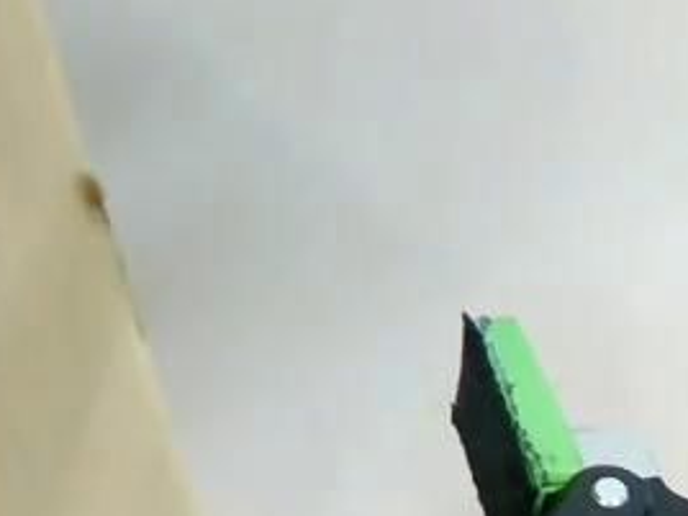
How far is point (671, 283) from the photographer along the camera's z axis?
0.520 m

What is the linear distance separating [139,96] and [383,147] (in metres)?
0.110

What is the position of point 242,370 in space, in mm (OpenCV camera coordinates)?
(-41, 47, 383)

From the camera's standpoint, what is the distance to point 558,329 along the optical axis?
0.476m

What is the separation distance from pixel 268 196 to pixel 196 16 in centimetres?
7.7

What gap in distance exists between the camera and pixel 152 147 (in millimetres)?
337

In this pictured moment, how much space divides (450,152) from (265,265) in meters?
0.099

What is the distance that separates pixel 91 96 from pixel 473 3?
17.6 centimetres

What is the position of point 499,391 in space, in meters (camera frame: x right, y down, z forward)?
(0.022, 0.018, 0.127)

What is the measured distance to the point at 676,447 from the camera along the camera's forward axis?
56.8 centimetres

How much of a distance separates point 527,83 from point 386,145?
8.2cm

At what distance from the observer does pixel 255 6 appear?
13.55 inches

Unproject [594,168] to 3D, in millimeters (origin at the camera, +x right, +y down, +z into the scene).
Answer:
(127, -42, 461)

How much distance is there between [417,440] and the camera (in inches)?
17.47

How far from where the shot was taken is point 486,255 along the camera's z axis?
436 millimetres

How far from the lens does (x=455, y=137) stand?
410 mm

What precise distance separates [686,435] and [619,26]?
27.0 cm

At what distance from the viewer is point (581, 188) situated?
461 mm
